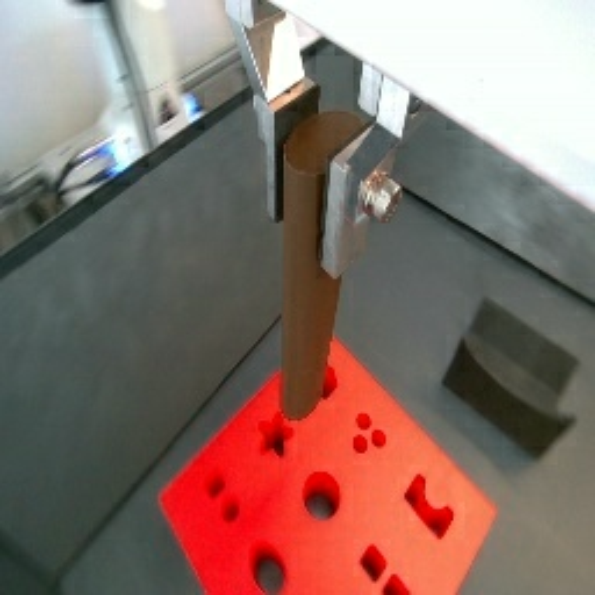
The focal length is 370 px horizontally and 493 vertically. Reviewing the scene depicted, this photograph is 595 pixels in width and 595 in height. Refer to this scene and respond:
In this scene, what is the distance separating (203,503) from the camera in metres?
0.348

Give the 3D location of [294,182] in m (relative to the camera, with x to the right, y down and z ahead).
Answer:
(0.001, -0.030, 0.124)

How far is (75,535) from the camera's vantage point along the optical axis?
371mm

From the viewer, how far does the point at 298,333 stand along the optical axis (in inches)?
7.04

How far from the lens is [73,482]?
37.1cm

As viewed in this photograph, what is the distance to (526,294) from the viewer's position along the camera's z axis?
0.532 metres

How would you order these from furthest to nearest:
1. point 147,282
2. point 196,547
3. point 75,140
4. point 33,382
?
point 75,140, point 147,282, point 33,382, point 196,547

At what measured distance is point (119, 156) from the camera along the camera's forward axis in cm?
59.7

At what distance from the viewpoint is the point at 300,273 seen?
151 mm

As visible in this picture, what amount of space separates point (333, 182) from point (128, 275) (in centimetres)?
35.1

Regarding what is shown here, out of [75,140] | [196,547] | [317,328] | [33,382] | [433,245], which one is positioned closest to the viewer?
[317,328]

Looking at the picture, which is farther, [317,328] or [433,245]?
[433,245]

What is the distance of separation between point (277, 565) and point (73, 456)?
225mm

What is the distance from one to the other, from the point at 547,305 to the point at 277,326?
1.279ft

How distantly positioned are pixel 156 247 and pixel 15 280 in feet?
0.449

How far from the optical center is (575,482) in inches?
15.71

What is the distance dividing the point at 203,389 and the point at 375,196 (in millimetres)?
379

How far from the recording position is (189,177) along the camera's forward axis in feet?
1.462

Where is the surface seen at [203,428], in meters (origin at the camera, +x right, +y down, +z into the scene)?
(-0.105, 0.116, 0.437)

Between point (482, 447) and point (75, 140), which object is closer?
point (482, 447)

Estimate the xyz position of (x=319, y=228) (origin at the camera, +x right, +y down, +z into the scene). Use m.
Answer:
(0.011, -0.020, 0.134)

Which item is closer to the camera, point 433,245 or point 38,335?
point 38,335

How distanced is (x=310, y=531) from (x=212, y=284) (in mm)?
243
